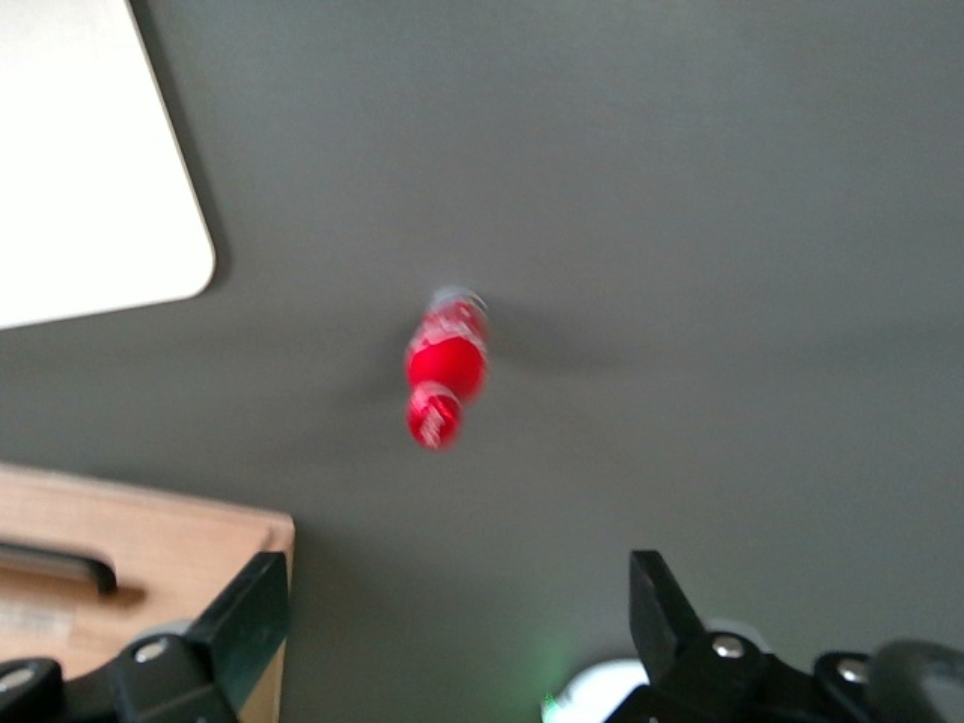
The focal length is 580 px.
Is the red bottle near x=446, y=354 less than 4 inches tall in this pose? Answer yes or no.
no
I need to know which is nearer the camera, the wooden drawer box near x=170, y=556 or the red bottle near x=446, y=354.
the red bottle
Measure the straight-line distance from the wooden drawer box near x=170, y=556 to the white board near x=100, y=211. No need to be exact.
11 inches
